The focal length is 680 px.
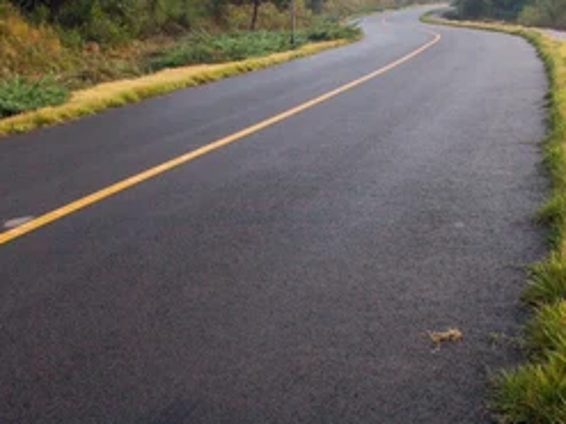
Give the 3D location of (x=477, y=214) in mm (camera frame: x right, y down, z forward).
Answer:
(1486, 39, 5313)

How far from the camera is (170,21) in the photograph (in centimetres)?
3158

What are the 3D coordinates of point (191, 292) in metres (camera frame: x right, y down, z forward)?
(-0.52, 0.46, 3.81)

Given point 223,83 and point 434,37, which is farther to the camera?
point 434,37

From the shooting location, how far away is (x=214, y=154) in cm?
757

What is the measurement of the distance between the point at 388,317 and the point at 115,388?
1450 mm

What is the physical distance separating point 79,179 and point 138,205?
3.83ft

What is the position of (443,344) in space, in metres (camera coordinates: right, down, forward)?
(0.75, 0.63, 3.16)

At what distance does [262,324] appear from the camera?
3.38m

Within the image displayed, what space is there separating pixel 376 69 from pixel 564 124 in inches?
348

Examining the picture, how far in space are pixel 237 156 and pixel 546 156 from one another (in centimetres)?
317

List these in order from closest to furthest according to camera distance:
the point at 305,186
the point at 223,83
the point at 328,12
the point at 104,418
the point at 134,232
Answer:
the point at 104,418 → the point at 134,232 → the point at 305,186 → the point at 223,83 → the point at 328,12

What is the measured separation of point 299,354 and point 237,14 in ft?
123

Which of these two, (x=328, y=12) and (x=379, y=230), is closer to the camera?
(x=379, y=230)

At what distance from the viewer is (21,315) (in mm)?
3486

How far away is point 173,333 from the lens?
129 inches

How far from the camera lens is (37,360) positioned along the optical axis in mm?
2990

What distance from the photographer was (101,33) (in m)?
23.6

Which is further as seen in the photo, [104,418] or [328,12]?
[328,12]

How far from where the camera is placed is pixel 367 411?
8.50 feet

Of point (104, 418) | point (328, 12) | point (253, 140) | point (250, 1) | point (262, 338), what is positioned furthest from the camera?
point (328, 12)

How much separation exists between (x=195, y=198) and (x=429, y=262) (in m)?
2.29

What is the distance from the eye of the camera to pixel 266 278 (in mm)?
4007
